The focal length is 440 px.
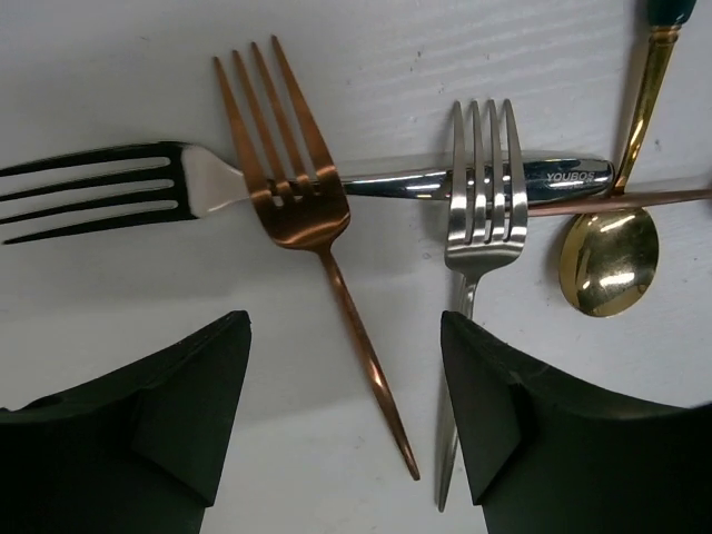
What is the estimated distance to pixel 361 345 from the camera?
7.04 inches

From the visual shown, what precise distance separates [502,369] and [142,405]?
70 mm

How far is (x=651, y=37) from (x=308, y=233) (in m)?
0.12

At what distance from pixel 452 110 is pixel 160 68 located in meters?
0.09

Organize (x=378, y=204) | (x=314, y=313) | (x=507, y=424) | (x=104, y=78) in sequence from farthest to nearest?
(x=314, y=313) > (x=378, y=204) > (x=104, y=78) > (x=507, y=424)

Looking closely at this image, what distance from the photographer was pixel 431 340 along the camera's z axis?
0.18 m

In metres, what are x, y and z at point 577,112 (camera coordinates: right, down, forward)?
(0.072, -0.053, 0.141)

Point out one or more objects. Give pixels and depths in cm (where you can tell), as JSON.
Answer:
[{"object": "green handle", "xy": [670, 11]}, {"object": "copper fork", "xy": [292, 195], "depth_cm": 13.8}, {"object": "silver fork", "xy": [485, 211], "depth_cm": 14.3}]

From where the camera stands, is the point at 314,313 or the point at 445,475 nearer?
the point at 314,313

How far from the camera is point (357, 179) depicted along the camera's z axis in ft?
0.47

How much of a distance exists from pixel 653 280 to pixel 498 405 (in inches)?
5.53

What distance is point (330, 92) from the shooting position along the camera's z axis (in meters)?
0.13

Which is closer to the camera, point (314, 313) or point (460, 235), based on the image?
point (460, 235)

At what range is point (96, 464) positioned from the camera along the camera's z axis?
0.208 ft

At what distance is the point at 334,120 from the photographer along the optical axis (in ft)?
0.44

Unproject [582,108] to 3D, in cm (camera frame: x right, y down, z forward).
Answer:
(7.3, -5.4, 14.1)

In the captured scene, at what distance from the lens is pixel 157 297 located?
158mm

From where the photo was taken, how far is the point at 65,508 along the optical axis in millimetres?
61
